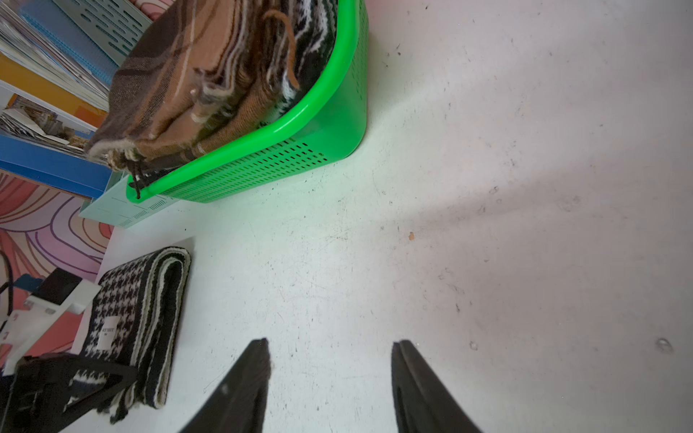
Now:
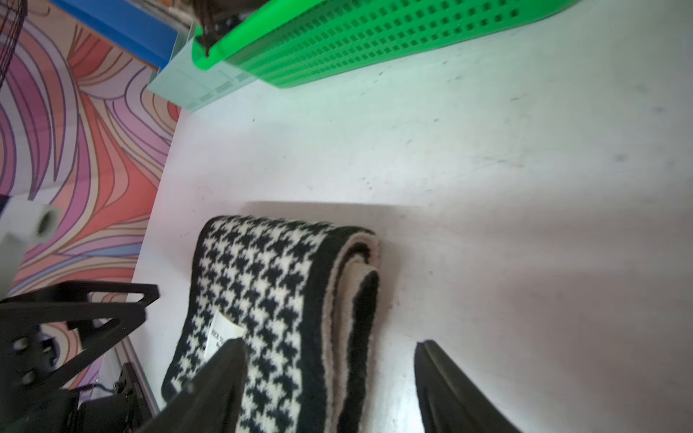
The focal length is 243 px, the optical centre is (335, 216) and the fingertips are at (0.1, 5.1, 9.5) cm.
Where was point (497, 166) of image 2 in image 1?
[336, 241]
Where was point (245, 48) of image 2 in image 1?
[171, 186]
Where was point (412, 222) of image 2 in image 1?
[299, 287]
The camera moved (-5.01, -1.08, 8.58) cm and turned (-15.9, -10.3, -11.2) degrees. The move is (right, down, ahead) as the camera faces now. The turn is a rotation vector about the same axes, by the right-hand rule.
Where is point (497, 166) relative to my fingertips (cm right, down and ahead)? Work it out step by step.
In image 1: (336, 241)
Lens distortion: small
Without the rotation = (336, 241) rotated by (15.9, 10.3, 11.2) degrees = (382, 177)
Shift in x = 382 − 497 = -115 px
Pixels from centre = 382 − 335 = 47 px
Depth = (focal length × move right − pixels from centre × move ahead) ÷ shift = (243 × (-5.01) − 47 × 8.58) ÷ (-115) = (-1217.43 − 403.26) ÷ (-115) = -1620.69 ÷ (-115) = 14.1 cm
Right of the camera ≈ 9.5 cm
Down from the camera ≈ -2.7 cm
Offset = (right, down, depth) − fingertips = (9.5, -2.7, 14.1) − (0.1, 5.1, 9.5) = (9.4, -7.8, 4.6) cm
Between the fingers? no
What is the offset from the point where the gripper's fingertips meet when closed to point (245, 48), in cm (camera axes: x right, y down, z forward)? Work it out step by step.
In image 1: (171, 186)
Lens distortion: small, but non-square pixels can throw off triangulation
Estimated depth ≈ 21.3 cm
Right of the camera ≈ -7.9 cm
Down from the camera ≈ -13.8 cm
Offset = (right, down, depth) − fingertips = (-7.9, -13.8, 21.3) − (0.1, 5.1, 9.5) = (-8.0, -18.9, 11.8) cm
Between the fingers? no
